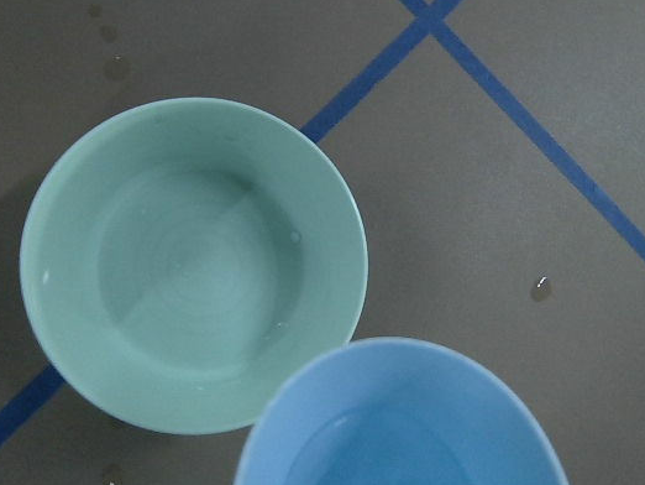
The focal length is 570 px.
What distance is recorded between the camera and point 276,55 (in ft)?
0.873

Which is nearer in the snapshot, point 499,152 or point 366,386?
point 366,386

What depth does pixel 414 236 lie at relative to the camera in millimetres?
271

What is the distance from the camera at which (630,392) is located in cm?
28.6

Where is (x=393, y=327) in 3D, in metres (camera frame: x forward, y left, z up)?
(0.264, -0.033, -0.039)

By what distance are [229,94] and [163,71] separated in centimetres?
3.0

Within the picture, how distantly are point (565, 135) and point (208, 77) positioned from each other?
0.182 m

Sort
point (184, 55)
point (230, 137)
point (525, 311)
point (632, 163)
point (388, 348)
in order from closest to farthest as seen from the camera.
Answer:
point (388, 348) < point (230, 137) < point (184, 55) < point (525, 311) < point (632, 163)

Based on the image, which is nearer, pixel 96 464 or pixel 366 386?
pixel 366 386

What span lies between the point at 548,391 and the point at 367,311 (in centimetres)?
10.0

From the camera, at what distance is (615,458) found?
28.0cm

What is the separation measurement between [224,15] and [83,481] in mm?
209

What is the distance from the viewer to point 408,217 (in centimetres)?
27.1

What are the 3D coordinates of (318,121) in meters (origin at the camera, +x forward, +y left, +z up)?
(0.267, 0.002, 0.056)

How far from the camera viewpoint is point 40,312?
0.194 metres

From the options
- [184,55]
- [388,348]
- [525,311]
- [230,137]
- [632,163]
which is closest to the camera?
[388,348]

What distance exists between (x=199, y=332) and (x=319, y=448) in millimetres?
103

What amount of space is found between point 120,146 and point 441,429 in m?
0.151

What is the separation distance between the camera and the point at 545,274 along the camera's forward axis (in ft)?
0.928

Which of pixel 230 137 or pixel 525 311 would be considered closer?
pixel 230 137

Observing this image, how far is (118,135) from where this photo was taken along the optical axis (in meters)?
0.208

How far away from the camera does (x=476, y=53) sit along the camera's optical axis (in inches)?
11.32

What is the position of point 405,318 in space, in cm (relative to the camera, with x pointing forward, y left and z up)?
(26.6, -3.9, -3.6)
